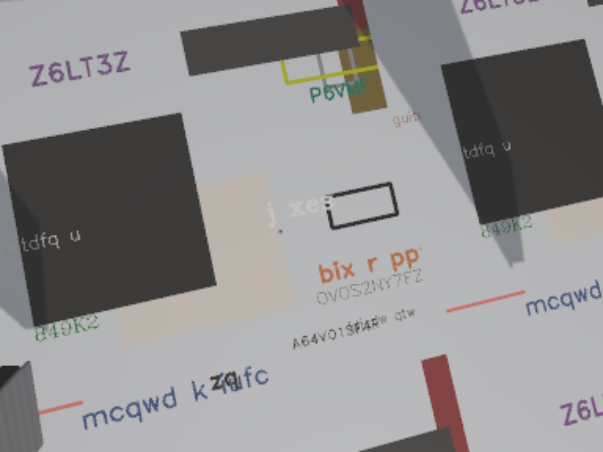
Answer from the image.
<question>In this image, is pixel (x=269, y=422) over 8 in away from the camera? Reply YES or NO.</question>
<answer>NO.</answer>
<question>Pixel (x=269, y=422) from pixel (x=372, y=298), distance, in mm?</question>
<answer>About 35 mm.</answer>
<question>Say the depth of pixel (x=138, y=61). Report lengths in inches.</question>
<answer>About 5.1 in.</answer>
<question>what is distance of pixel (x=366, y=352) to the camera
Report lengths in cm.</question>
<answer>About 12.7 cm.</answer>
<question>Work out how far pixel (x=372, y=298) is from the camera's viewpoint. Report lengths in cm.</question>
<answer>About 12.8 cm.</answer>
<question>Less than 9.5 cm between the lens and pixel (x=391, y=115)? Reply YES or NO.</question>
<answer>NO.</answer>
